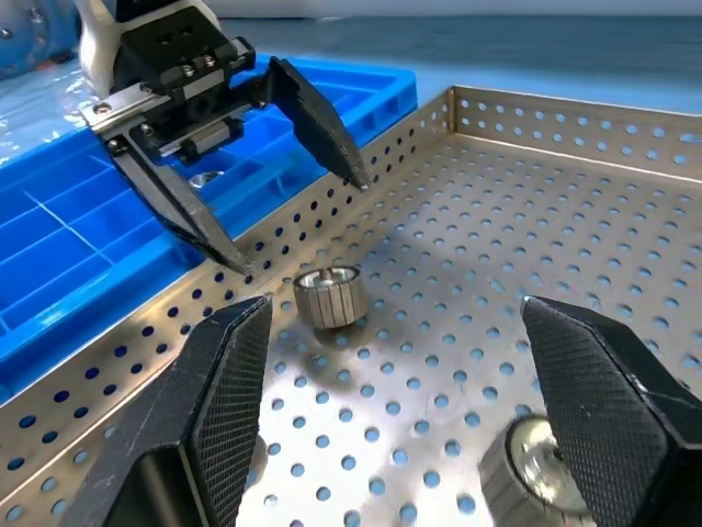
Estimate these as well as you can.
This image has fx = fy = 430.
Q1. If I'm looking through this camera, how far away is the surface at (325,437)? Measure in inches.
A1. About 7.2 in.

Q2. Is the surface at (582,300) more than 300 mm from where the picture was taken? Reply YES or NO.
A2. NO.

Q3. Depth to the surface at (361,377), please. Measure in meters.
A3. About 0.201 m.

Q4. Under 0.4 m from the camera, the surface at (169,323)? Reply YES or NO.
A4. YES.

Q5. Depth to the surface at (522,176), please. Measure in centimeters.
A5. About 29.6 cm.

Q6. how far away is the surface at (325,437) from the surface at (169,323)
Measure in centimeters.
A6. About 10.3 cm.

